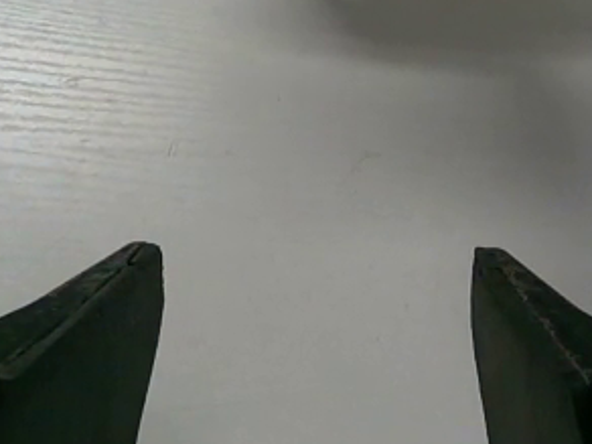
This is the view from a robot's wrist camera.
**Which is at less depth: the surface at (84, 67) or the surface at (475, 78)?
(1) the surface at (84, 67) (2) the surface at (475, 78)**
1

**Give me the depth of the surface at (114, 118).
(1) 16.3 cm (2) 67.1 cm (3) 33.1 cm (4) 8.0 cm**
3

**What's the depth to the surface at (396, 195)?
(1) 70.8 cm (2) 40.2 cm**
2

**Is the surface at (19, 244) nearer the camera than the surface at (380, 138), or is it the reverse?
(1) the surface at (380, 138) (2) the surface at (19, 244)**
2

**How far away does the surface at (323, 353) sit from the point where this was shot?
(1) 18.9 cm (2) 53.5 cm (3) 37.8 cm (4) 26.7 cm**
3

